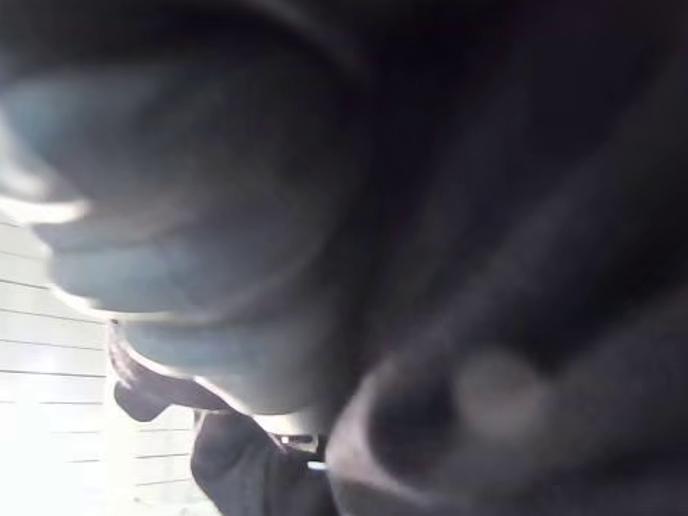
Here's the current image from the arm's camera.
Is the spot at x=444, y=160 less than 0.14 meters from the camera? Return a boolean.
true
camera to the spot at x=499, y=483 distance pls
Measured from the camera, the spot at x=499, y=483 is 0.069 meters away.
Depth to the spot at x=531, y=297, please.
Looking through the camera, the spot at x=531, y=297 is about 0.062 meters away.
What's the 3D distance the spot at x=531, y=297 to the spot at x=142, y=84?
The 3D distance between the spot at x=531, y=297 and the spot at x=142, y=84 comes to 0.059 meters.
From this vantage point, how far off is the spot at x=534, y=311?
The camera sees the spot at x=534, y=311 at a depth of 0.062 meters.
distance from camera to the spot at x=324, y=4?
The z-distance from the camera to the spot at x=324, y=4 is 0.054 meters.
